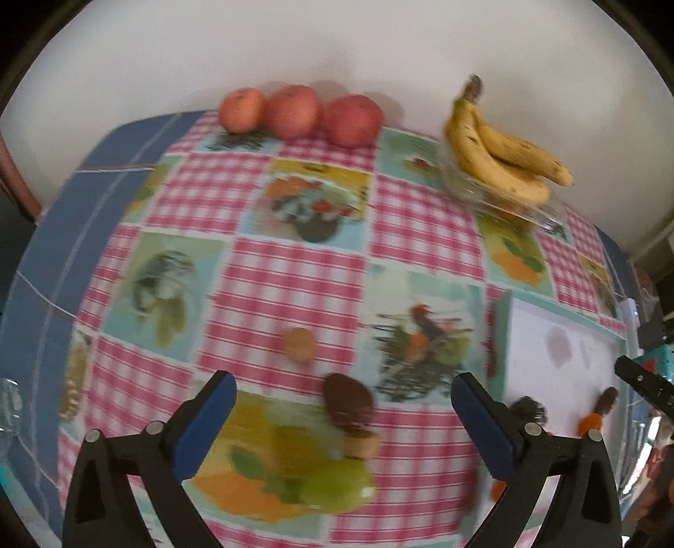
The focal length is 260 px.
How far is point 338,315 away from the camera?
206 millimetres

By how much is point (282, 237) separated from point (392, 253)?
3.98 inches

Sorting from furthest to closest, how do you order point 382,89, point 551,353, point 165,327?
point 382,89 → point 551,353 → point 165,327

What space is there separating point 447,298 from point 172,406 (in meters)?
0.253

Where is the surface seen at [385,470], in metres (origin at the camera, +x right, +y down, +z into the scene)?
(0.034, 0.132, 0.163)

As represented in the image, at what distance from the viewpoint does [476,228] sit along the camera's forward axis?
263mm

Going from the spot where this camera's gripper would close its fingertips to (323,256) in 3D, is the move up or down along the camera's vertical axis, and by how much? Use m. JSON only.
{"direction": "up", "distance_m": 0.069}

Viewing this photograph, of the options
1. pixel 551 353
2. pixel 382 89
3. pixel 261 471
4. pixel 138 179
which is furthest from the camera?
pixel 382 89

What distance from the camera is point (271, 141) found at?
288 mm

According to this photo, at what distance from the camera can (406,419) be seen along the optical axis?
0.180m

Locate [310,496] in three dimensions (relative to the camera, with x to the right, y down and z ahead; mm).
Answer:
(-19, 126, 127)

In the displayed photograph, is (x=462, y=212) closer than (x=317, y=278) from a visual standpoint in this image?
No

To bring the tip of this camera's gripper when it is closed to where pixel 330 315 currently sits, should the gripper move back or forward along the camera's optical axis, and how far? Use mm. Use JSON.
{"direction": "forward", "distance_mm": 75}

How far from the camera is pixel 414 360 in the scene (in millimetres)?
200

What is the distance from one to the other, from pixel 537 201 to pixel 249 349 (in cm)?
34.8

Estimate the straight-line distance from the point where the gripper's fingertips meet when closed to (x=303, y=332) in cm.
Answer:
5.6

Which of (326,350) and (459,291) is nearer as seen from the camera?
(326,350)

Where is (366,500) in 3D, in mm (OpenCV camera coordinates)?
(16, 132, 129)

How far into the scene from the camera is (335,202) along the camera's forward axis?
248 millimetres

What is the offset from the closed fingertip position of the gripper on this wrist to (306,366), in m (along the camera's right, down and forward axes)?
(-0.026, 0.017, 0.058)

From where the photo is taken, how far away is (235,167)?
0.255 meters

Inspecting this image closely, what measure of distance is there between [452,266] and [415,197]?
9.3 centimetres

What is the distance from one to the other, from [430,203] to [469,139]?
0.089 m

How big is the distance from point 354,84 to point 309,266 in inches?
11.51

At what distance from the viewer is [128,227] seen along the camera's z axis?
0.213 m

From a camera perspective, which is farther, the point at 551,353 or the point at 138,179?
the point at 138,179

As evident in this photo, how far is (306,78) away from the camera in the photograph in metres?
0.279
